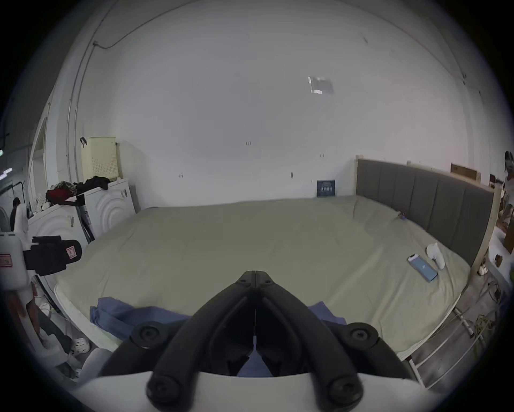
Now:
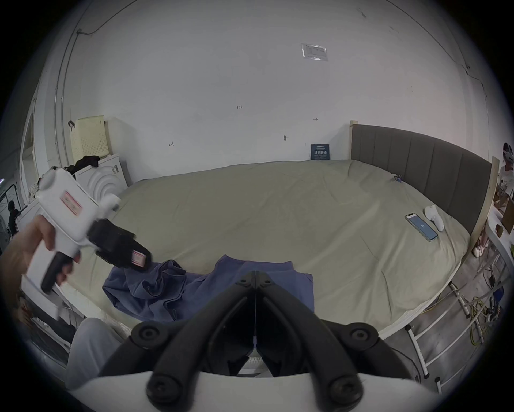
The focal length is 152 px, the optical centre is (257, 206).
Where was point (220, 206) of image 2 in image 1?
[228, 250]
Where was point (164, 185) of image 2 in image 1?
[172, 217]
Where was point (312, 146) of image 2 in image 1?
[319, 182]
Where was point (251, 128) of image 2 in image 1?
[259, 165]
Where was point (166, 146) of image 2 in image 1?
[175, 177]
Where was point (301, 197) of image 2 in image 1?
[306, 243]
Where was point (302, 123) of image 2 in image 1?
[309, 160]
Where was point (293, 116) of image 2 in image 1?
[300, 153]
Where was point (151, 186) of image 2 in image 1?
[159, 216]
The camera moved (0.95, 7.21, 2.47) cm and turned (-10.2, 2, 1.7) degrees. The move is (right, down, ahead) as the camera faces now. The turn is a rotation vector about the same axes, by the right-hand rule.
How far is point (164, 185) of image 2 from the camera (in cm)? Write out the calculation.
Match in image 1: (172, 217)
Lens distortion: too large to triangulate
Estimated depth ≈ 90.3 cm
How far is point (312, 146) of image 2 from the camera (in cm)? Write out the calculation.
Match in image 1: (319, 182)
Lens distortion: too large to triangulate
Estimated depth ≈ 116.4 cm
